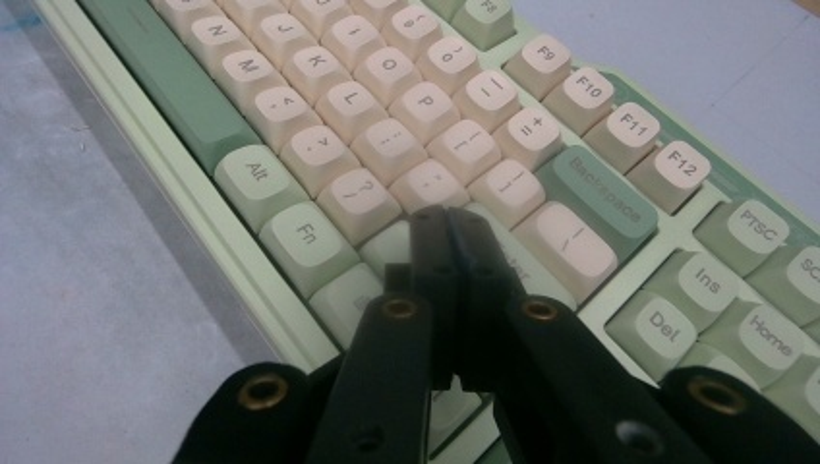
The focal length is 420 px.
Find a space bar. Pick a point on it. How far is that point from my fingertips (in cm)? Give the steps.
Where the fingertips would meet: at (442, 256), depth ≈ 11.2 cm
Space bar: at (211, 128), depth ≈ 11.8 cm
Ahead = object depth - fingertip depth = 11.8 - 11.2 = 0.6 cm
Right of the fingertips ≈ -6.4 cm
Down from the fingertips ≈ -3.6 cm
Distance = sqrt(ahead^2 + right^2 + down^2) = sqrt(0.6^2 + (-6.4)^2 + (-3.6)^2) = 7.4 cm
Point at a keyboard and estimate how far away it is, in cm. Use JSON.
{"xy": [318, 115], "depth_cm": 13.1}
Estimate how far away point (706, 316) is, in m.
0.110
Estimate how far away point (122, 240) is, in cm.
12.7
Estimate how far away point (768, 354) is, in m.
0.105
